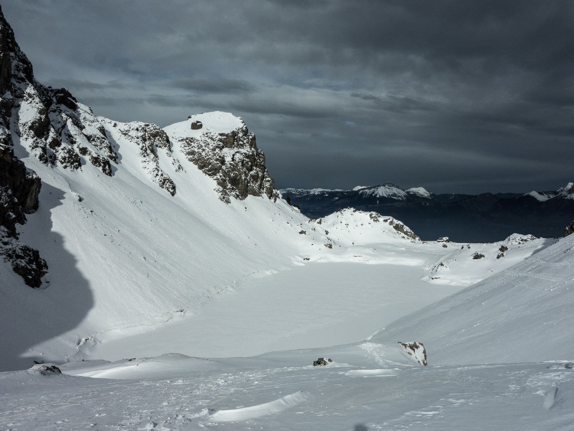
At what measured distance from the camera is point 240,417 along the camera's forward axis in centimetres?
709

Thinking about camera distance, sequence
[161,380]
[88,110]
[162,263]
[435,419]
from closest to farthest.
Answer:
[435,419] < [161,380] < [162,263] < [88,110]

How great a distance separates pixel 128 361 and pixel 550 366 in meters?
14.0

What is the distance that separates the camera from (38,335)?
2091cm

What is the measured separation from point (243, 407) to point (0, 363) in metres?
17.0

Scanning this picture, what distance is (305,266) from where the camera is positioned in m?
61.4

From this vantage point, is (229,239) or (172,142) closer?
(229,239)

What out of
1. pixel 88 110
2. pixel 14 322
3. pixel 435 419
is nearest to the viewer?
pixel 435 419

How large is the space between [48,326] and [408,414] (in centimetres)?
2314

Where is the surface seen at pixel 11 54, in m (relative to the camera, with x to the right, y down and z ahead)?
(-28.67, -16.70, 37.84)

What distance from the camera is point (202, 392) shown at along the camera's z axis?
932cm

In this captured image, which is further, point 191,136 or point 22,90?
point 191,136

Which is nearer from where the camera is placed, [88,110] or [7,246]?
[7,246]

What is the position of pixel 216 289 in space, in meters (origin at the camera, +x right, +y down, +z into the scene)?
(-7.57, 7.91, 38.98)

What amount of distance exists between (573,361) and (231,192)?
65.5m

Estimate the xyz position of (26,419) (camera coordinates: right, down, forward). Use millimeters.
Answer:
(-5011, 3908, 7001)

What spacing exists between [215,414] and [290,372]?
5176 millimetres

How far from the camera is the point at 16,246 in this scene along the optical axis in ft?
80.9

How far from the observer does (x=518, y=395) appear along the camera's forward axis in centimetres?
684

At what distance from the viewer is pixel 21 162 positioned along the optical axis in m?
28.7

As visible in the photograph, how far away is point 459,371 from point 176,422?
7070 millimetres

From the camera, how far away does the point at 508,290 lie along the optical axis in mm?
18740

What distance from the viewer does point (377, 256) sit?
223ft
